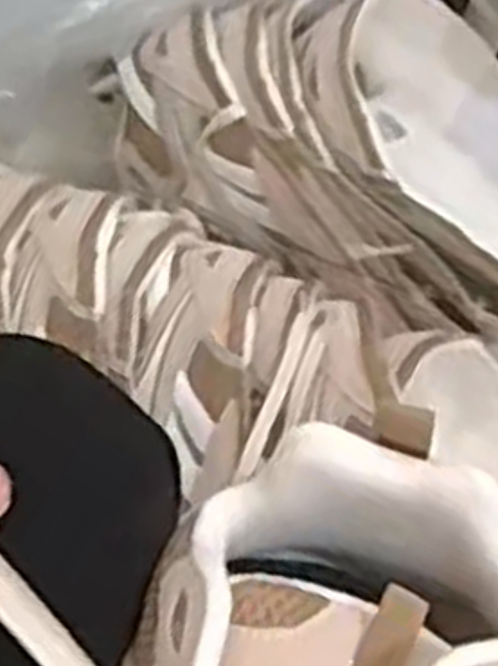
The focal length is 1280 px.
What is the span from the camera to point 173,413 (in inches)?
24.58

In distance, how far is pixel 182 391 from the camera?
623mm

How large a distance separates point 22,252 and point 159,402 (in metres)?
0.104

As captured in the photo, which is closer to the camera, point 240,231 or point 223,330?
point 223,330

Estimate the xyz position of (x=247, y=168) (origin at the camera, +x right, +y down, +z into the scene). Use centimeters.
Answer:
(-0.1, -9.0, 69.8)

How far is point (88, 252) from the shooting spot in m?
0.632

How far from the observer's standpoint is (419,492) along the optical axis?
351 mm

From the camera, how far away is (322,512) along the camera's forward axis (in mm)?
355

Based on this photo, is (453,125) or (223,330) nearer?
(223,330)

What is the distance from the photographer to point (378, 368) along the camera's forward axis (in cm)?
61.9

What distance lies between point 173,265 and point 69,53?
13.7 cm

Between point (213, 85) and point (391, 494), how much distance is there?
387mm

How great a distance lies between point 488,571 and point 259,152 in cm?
38.2

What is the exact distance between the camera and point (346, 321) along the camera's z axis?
639mm

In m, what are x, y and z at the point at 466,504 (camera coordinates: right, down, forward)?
(0.058, 0.046, 0.349)

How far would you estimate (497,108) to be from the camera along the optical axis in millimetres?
788

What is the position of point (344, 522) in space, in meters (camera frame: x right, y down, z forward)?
(0.026, 0.052, 0.355)

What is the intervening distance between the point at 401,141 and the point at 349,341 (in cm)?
19.2

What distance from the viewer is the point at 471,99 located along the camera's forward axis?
78.8 cm

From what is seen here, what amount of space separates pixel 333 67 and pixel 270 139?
0.053m

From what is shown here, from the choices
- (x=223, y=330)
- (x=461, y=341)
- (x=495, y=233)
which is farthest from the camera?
(x=495, y=233)

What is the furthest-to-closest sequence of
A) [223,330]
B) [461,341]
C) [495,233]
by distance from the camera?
1. [495,233]
2. [461,341]
3. [223,330]
